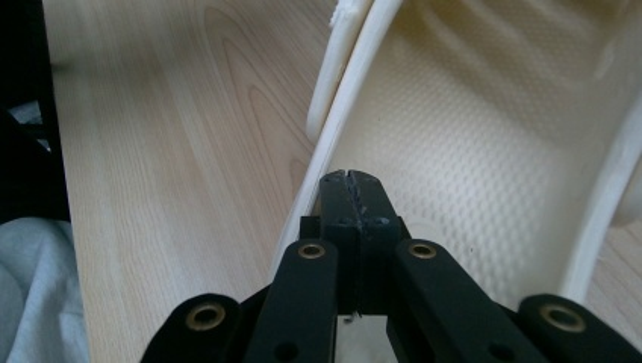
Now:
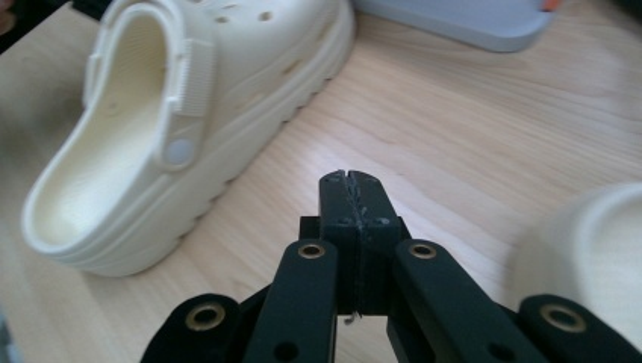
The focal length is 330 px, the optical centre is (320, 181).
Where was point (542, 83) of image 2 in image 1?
out of view
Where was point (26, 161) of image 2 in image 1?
[144, 78]
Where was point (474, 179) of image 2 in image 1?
out of view
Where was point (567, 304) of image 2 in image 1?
on the gripper
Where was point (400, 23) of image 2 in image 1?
out of view
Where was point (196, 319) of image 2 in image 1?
on the gripper
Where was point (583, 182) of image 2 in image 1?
out of view
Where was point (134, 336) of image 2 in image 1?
out of view
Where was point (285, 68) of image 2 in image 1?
out of view
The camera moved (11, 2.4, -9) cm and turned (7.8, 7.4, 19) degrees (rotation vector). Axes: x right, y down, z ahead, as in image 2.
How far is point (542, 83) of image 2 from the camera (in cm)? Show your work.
Match in image 1: out of view, so can't triangulate
Estimated depth ~ 20.4 cm
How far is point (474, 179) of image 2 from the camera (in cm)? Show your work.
Match in image 1: out of view, so can't triangulate
Estimated depth ~ 18.8 cm
